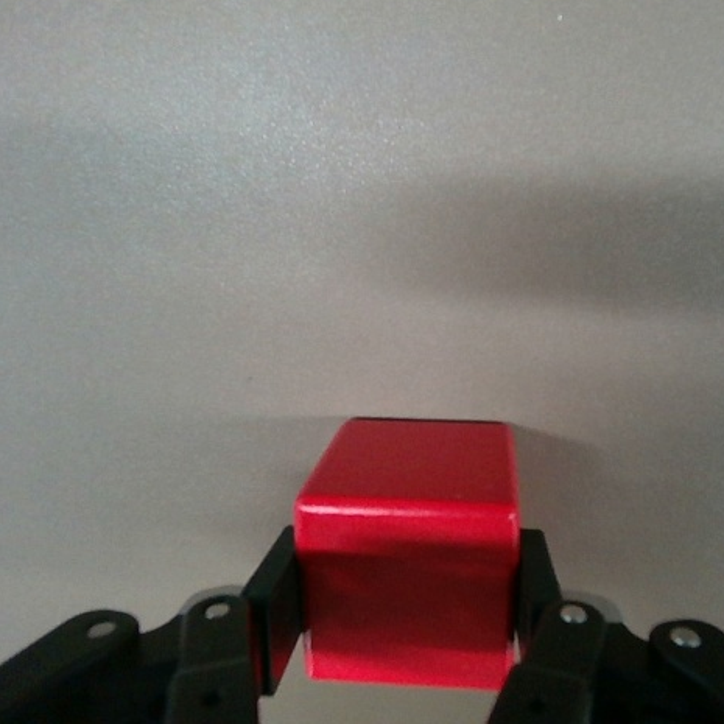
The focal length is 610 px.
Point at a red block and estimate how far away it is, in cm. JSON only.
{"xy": [405, 525], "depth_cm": 13.6}
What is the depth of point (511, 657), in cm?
14.3
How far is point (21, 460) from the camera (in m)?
0.20
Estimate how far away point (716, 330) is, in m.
0.16
